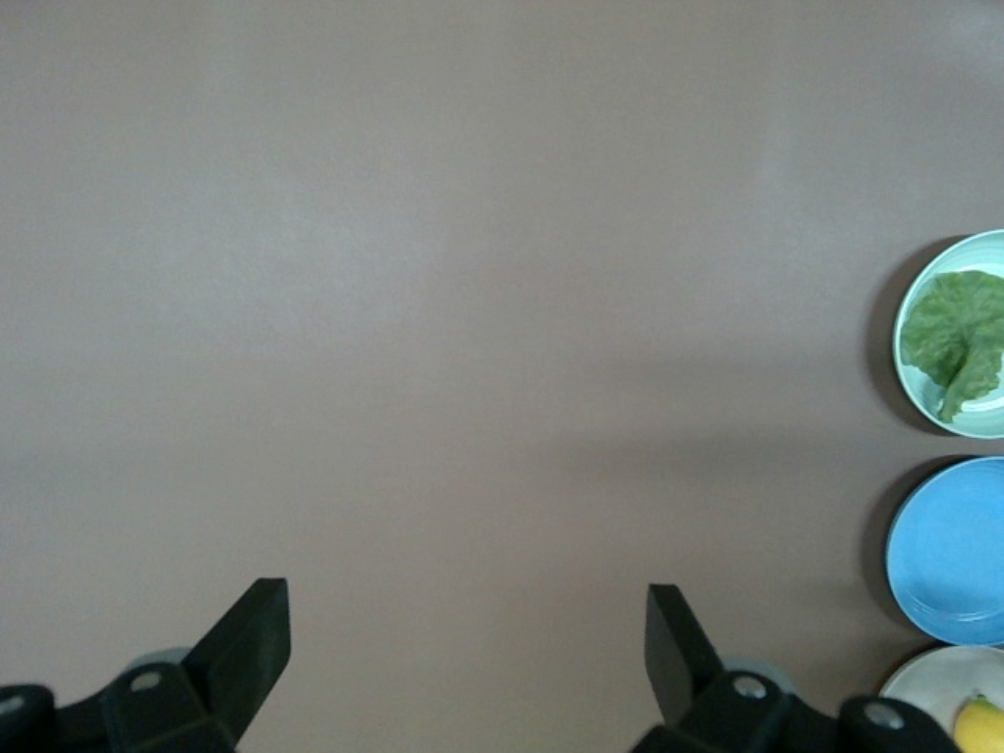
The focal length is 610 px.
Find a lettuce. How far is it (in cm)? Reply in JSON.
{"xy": [953, 330], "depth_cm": 58.0}
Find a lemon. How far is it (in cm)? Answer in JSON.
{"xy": [974, 722], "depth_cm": 62.1}
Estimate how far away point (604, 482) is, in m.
0.610
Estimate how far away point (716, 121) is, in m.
0.566
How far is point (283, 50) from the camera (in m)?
0.553
